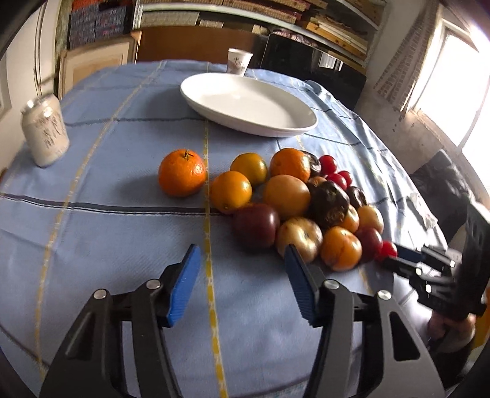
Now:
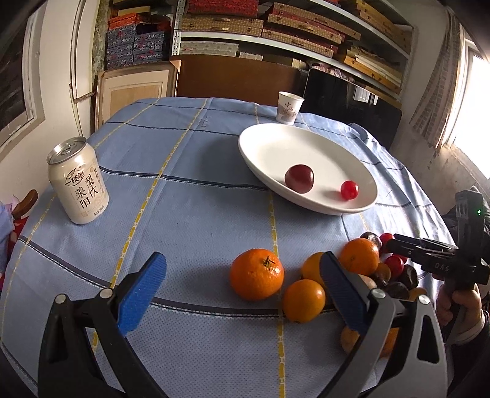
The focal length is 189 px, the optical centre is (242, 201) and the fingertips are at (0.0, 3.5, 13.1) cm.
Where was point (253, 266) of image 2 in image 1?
[173, 158]
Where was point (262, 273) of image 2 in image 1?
[181, 163]
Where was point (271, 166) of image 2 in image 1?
[209, 101]
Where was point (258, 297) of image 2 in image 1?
[181, 188]
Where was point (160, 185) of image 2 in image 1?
[112, 126]
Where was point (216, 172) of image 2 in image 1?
[161, 112]
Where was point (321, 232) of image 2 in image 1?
[254, 149]
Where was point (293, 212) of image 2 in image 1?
[227, 136]
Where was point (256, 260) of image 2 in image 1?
[176, 154]
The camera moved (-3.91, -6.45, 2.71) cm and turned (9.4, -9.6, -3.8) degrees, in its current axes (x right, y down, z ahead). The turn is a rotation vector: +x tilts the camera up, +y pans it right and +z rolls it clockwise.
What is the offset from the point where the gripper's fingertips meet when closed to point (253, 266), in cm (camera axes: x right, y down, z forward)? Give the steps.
Same point in image 1: (173, 158)
Lens distortion: small
With the camera's turn undone = (173, 158) rotated by (-9.4, 9.6, 3.8) degrees = (210, 188)
Shift in y = 188 − 266 = -78 px
Pixels from centre = 188 − 201 = -13 px
Depth = (focal length × move down − pixels from centre × move ahead) / shift = (189 × (-6.45) − (-13) × 2.71) / (-78) = (-1219.05 − (-35.23)) / (-78) = -1183.82 / (-78) = 15.2 cm
Right of the camera ≈ 0.9 cm
Down from the camera ≈ 5.4 cm
From the fingertips = (right, down, depth) − fingertips = (0.9, 5.4, 15.2) − (0.0, 3.5, 13.1) = (0.9, 1.9, 2.1) cm
If I closed now, would that point be between the fingertips? no
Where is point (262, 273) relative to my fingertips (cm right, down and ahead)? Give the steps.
Same point in image 1: (181, 163)
Lens distortion: too large to triangulate
Estimated depth ≈ 13.8 cm
Right of the camera ≈ 1.6 cm
Down from the camera ≈ 5.6 cm
From the fingertips = (right, down, depth) − fingertips = (1.6, 5.6, 13.8) − (0.0, 3.5, 13.1) = (1.6, 2.1, 0.7) cm
If I closed now, would that point be between the fingertips? no
